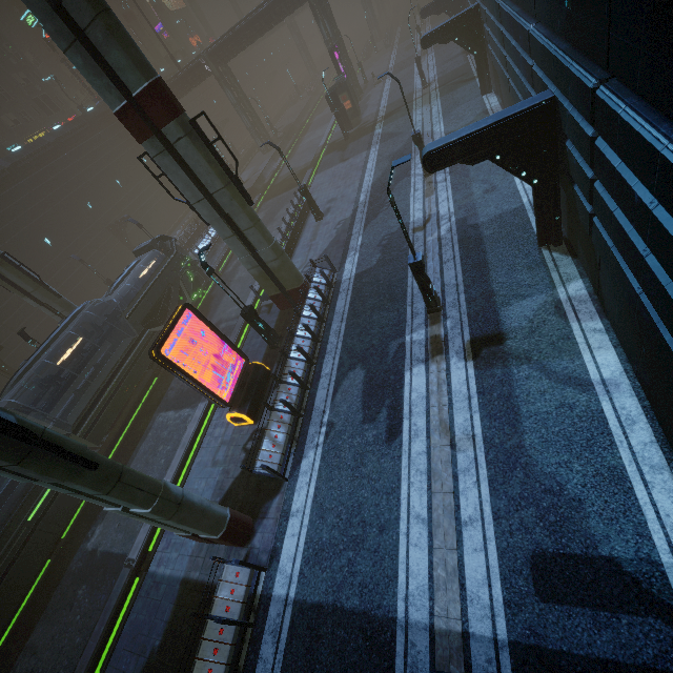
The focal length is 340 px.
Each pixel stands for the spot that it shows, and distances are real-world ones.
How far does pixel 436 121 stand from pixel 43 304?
2923cm

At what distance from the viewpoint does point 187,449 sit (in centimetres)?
1517

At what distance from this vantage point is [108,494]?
736 centimetres

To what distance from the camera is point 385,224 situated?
18.7 meters

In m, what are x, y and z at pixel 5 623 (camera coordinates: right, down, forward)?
(-12.97, 11.24, 13.20)

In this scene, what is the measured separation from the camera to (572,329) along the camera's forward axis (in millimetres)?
9781

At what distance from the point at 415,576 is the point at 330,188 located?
992 inches

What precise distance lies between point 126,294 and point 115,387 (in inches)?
283

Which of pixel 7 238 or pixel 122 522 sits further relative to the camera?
pixel 7 238

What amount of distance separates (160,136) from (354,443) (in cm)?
1250

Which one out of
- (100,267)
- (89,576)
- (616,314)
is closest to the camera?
(616,314)

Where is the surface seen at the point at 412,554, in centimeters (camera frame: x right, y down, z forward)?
(184, 526, 811)

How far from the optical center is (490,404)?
9.53 meters

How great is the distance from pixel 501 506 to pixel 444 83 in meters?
34.2

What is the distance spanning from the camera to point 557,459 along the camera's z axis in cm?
795

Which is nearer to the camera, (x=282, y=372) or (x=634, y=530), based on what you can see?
(x=634, y=530)

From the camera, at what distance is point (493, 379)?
9969 millimetres

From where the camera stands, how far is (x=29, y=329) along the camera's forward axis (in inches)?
1172

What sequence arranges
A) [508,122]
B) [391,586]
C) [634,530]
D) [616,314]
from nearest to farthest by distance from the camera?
1. [634,530]
2. [391,586]
3. [616,314]
4. [508,122]

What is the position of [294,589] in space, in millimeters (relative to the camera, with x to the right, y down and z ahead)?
(-1095, 6664, 8867)

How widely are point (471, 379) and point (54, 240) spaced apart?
40539 mm

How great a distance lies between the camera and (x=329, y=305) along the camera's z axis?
1628 centimetres

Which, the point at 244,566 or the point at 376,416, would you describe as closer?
the point at 244,566
